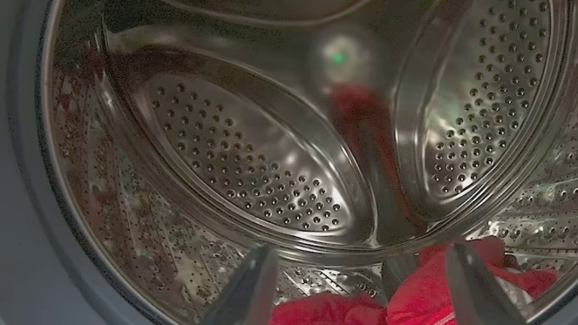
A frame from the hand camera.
- the spot at pixel (26, 36) or the spot at pixel (542, 312) farther away: The spot at pixel (542, 312).
- the spot at pixel (572, 290) or the spot at pixel (193, 146) farther away: The spot at pixel (193, 146).
- depth of the spot at pixel (370, 91): 17.4in.
- depth of the spot at pixel (105, 33): 16.1in.
- camera-to-spot at pixel (255, 77) distance: 18.1in.
